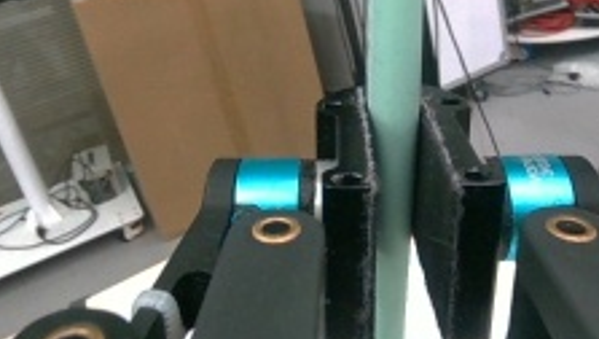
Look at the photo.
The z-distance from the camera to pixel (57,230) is 2.22 meters.
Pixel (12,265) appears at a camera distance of 2.08 meters.
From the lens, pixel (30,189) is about 2.18 meters away.
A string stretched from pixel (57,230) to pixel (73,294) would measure 0.35 meters.
